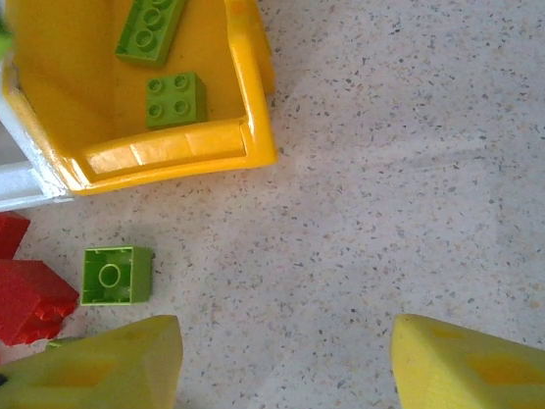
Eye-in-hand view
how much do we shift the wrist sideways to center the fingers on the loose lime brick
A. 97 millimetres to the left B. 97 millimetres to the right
A. 97 millimetres to the left
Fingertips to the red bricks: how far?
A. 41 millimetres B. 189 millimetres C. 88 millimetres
B. 189 millimetres
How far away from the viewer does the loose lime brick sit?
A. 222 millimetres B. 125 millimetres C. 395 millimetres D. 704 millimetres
A. 222 millimetres
